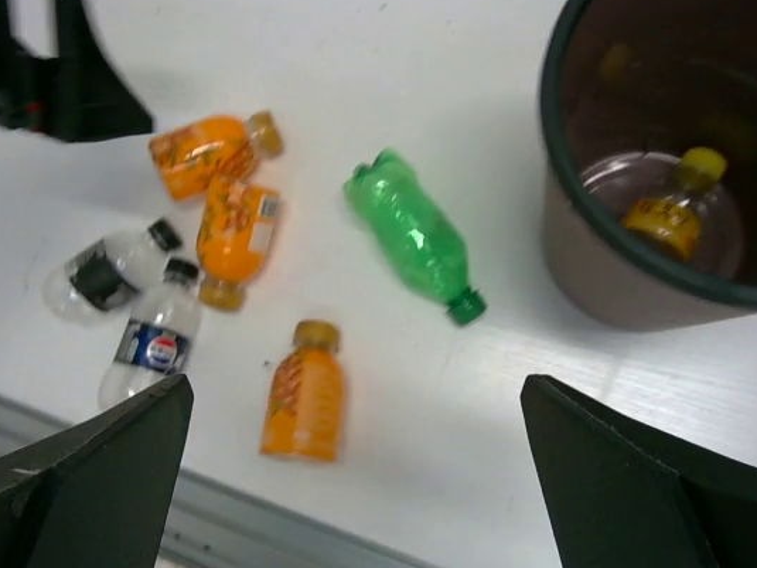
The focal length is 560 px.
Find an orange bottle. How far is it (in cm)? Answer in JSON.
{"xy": [303, 424], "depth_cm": 42.7}
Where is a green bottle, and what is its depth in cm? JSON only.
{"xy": [422, 245], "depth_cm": 45.4}
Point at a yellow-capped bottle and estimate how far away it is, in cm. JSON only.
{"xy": [668, 218], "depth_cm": 38.9}
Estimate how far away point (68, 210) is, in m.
0.601
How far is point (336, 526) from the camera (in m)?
0.479
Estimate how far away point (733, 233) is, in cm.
41.8
